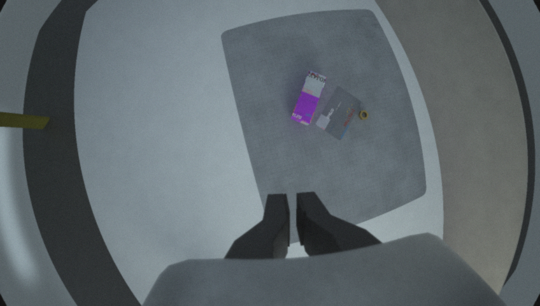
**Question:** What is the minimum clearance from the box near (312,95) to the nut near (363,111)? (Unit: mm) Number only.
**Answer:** 82

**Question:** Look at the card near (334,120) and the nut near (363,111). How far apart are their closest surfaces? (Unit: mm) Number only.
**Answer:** 5

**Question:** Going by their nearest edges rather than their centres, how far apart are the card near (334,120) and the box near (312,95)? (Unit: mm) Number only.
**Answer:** 12

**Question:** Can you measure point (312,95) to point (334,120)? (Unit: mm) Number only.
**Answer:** 63

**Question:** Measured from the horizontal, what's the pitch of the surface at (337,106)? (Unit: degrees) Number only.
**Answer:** 0

